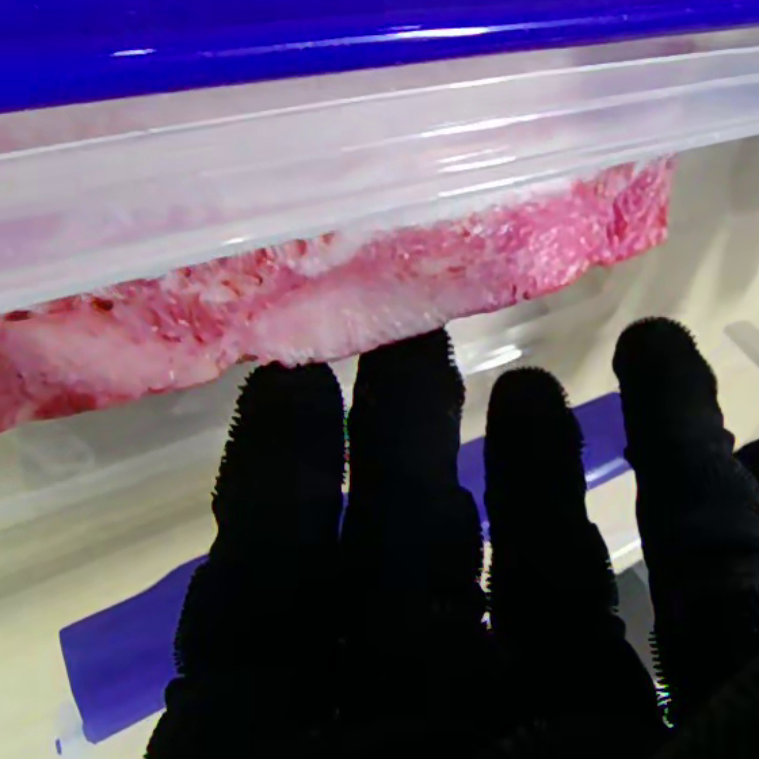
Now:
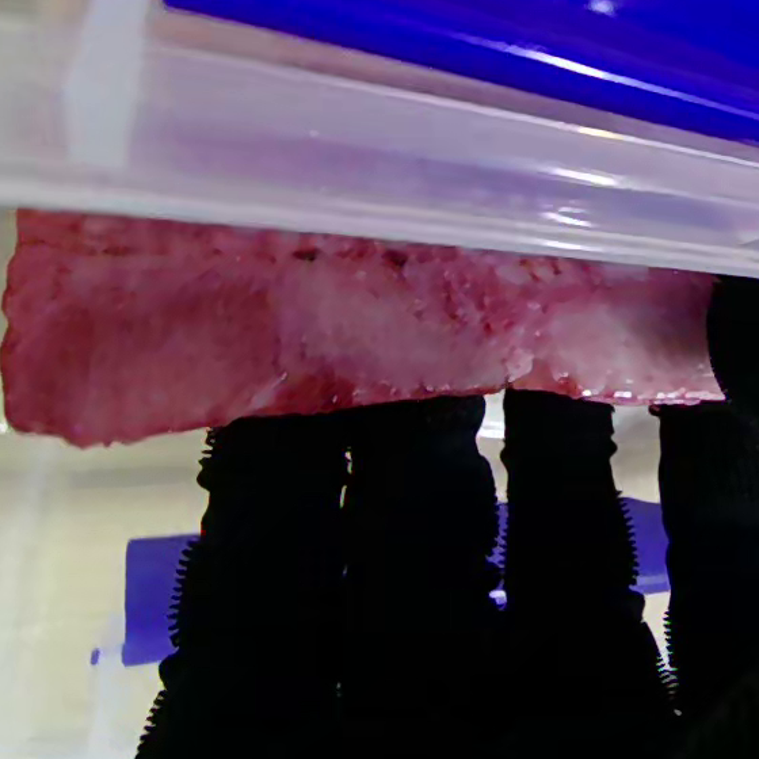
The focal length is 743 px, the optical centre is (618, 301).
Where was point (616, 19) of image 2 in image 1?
out of view
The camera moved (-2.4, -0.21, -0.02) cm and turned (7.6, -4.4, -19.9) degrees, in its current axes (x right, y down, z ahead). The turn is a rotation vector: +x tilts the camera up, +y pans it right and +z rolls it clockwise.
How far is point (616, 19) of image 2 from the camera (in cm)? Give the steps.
Match in image 1: out of view, so can't triangulate
Depth by eye ≈ 10.1 cm
